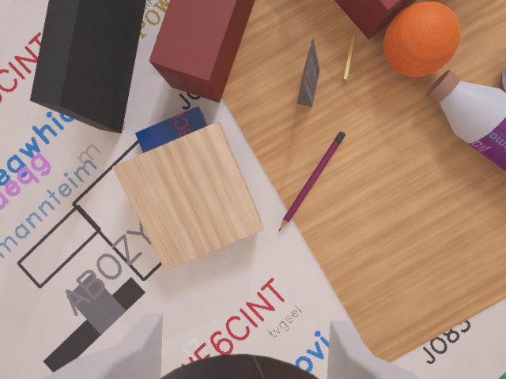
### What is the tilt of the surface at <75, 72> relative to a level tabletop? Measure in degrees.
Approximately 90 degrees

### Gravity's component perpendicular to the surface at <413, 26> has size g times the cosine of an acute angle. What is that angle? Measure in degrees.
Approximately 33 degrees

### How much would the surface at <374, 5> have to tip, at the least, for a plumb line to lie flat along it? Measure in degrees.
Approximately 0 degrees

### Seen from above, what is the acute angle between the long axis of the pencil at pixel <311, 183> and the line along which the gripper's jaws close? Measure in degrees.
Approximately 59 degrees

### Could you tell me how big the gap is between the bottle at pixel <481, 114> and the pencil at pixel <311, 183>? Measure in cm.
Approximately 8 cm

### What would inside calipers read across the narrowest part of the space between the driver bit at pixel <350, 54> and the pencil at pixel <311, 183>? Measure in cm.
Approximately 5 cm

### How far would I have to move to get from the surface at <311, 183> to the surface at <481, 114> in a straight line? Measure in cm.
Approximately 17 cm

